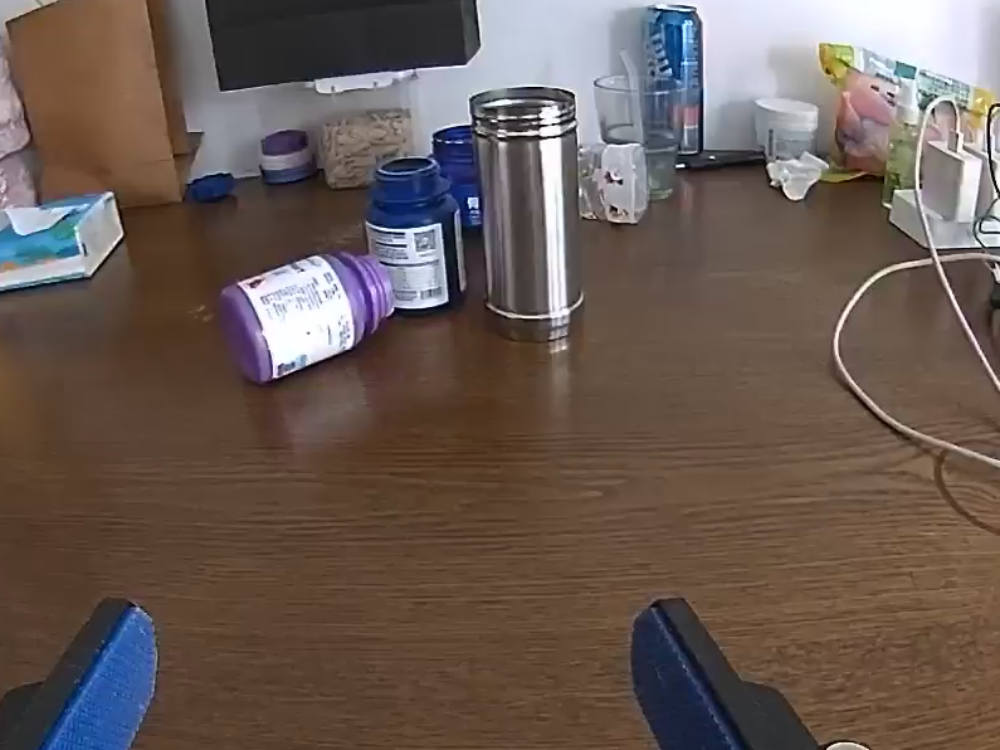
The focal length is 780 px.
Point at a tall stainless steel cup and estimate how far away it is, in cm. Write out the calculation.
Position in the image: (528, 210)
Endpoints: (483, 218), (577, 210)
Size in pixels = √((577 - 483)² + (218 - 210)²) = 94 px
Actual size ≈ 5.6 cm
Distance from the camera = focal length × actual size / size in pixels = 780 × 5.6 / 94 = 46.5 cm
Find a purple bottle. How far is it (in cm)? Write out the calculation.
Position in the image: (300, 317)
Endpoints: (229, 341), (389, 283)
Size in pixels = √((389 - 229)² + (341 - 283)²) = 170 px
Actual size ≈ 10.6 cm
Distance from the camera = focal length × actual size / size in pixels = 780 × 10.6 / 170 = 48.6 cm
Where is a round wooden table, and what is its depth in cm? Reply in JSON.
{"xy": [469, 525], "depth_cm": 35.0}
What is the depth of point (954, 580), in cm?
26.9
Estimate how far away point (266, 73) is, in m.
0.697
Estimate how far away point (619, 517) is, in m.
0.341
